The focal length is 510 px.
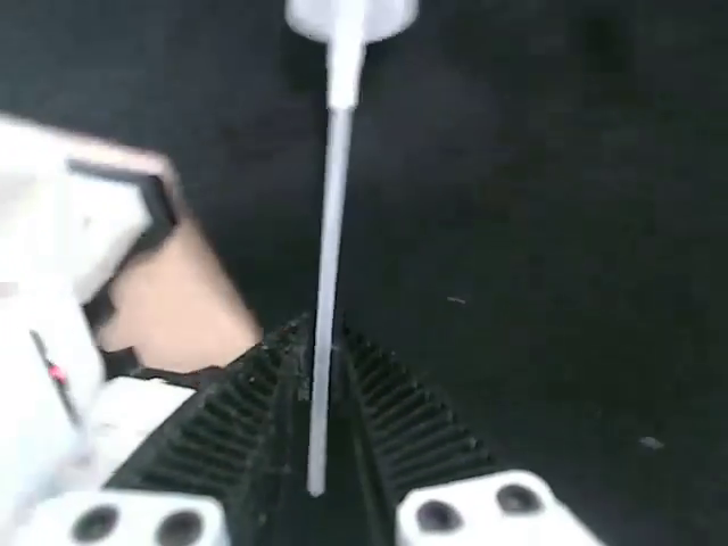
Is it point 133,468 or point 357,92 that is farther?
point 357,92

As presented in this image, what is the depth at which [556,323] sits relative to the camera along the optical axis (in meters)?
0.12

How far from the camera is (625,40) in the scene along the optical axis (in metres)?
0.11

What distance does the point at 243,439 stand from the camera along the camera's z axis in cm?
9.2

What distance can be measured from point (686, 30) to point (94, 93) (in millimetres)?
129

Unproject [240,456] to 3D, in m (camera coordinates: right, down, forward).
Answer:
(-0.023, 0.032, 0.089)

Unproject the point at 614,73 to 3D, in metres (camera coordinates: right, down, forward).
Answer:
(0.052, -0.043, 0.111)

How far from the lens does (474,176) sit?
0.12m

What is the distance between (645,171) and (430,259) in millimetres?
52

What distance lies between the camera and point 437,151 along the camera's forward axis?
11.5cm

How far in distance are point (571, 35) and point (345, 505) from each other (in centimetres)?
12.5

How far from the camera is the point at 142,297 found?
0.414ft

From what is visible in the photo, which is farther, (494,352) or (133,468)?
(494,352)

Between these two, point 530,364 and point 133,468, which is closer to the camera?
point 133,468

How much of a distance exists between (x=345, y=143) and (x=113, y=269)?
0.06m

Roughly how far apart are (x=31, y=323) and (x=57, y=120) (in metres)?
0.05

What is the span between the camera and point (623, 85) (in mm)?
111

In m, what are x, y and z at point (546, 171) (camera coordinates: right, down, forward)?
(0.039, -0.023, 0.116)

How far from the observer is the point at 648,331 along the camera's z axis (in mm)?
124

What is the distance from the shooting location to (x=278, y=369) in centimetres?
11.1

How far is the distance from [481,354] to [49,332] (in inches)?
3.62
